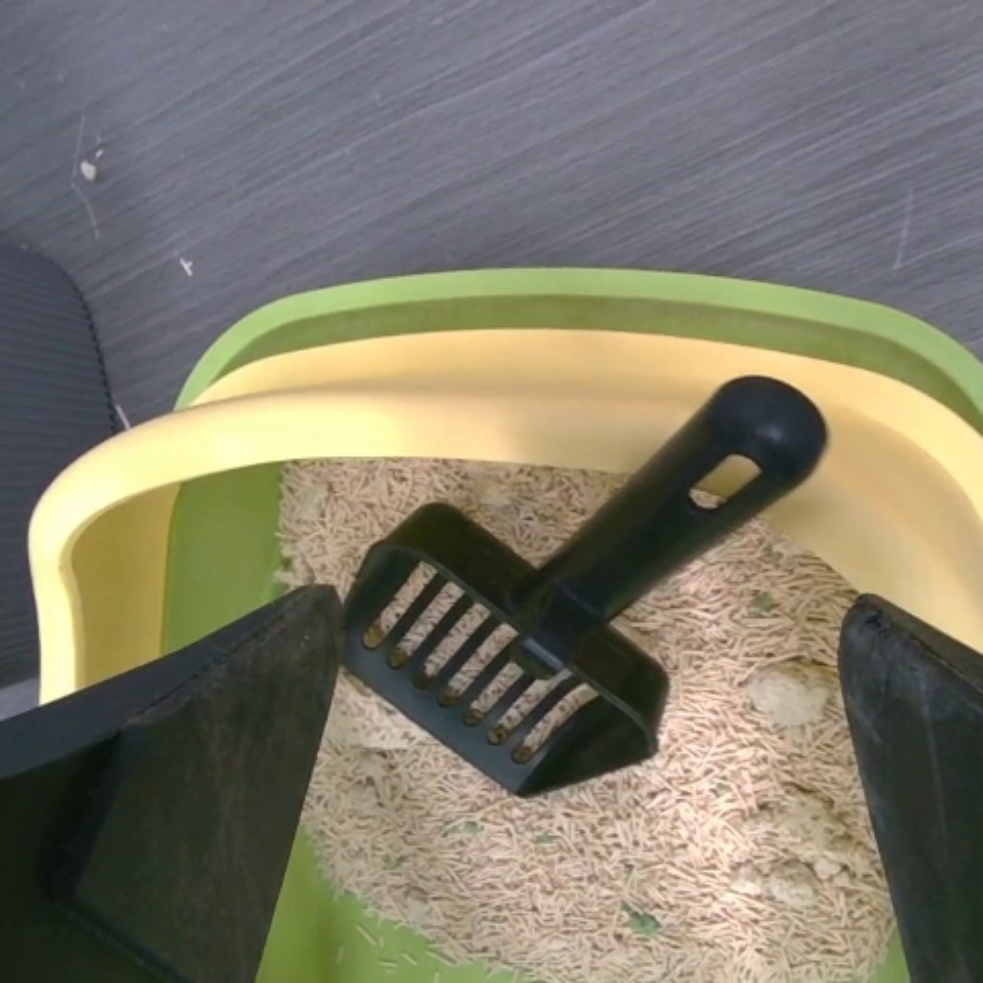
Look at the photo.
Q: teleop here, will the scoop handle fit between the pads at 50 mm open? True or false?
A: true
Q: distance from camera to the black slotted plastic scoop? Give it in millimeters.
A: Its depth is about 256 mm.
Q: How far away from the viewer does the litter box at <150, 533> sit? Give it in millimeters.
A: 262 mm.
Q: For the log: distance between the black slotted plastic scoop at <488, 646> and the scoop handle at <652, 531>? Give it in millimeters.
A: roughly 96 mm
